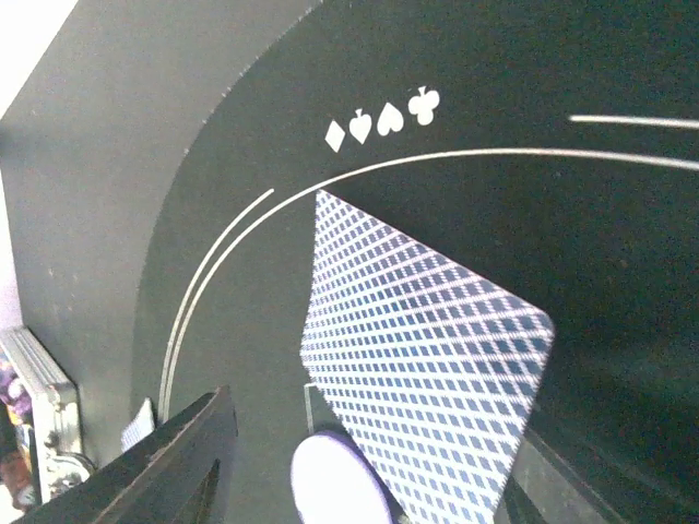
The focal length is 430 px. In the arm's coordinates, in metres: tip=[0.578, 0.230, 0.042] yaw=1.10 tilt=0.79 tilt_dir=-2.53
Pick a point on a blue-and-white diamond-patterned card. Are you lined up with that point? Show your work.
Blue-and-white diamond-patterned card: at (423, 355)
Where the gripper would land if it went straight down: (392, 394)
Error right in the picture ≈ 0.008 m
Error up in the picture ≈ 0.012 m
Picture right, in the arm's axes = (cos(yaw), sin(yaw)) = (cos(1.10), sin(1.10)) = (0.454, 0.891)
Picture up, in the arm's axes = (-sin(yaw), cos(yaw)) = (-0.891, 0.454)
Move = error right · picture right + error up · picture up = 0.008 · (0.454, 0.891) + 0.012 · (-0.891, 0.454) = (-0.007, 0.013) m
New position = tip + move = (0.578, 0.230) + (-0.007, 0.013) = (0.571, 0.243) m
Distance to move = √((-0.007)² + 0.013²) = 0.015 m
Lined up (within 0.02 m)? 0.015 < 0.02, so yes
